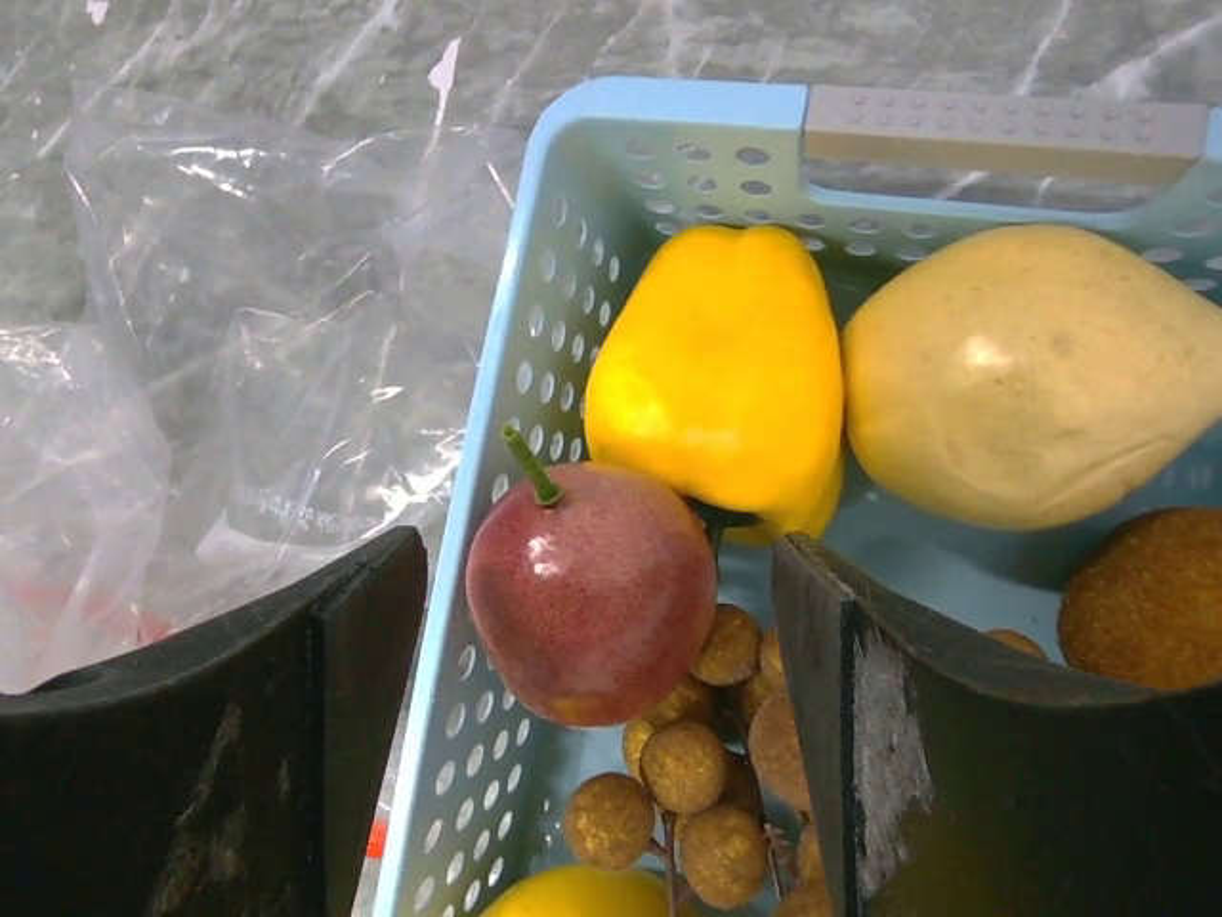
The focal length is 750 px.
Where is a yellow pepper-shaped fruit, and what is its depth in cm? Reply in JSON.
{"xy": [715, 392], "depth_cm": 18.1}
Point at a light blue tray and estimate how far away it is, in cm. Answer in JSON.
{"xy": [634, 161], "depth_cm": 19.6}
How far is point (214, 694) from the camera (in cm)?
7.5
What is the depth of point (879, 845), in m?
0.091
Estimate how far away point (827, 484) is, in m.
0.187
